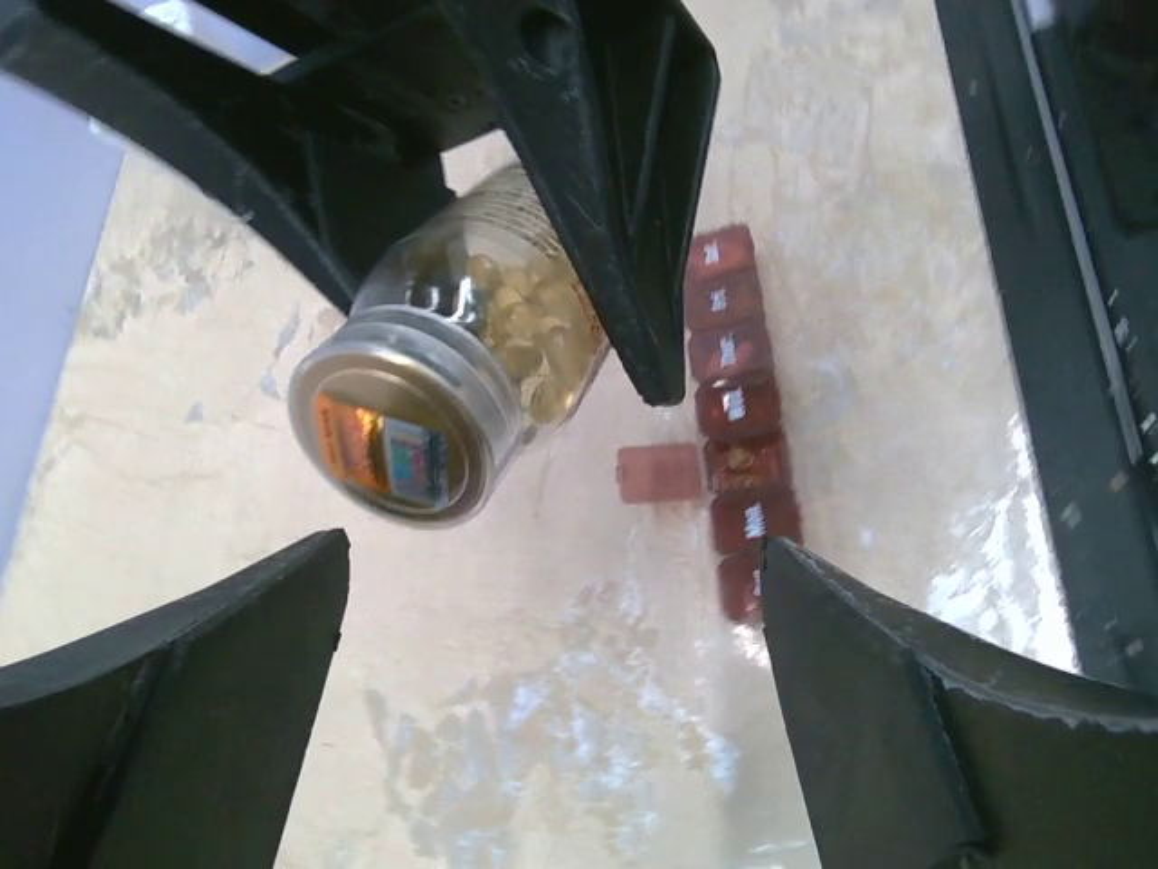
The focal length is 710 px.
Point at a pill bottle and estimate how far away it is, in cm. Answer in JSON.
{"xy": [462, 346], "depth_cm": 11.5}
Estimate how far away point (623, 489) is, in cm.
32.9
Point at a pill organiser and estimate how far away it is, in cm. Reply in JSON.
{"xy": [742, 426], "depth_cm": 32.9}
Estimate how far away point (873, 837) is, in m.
0.09
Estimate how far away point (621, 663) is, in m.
0.34
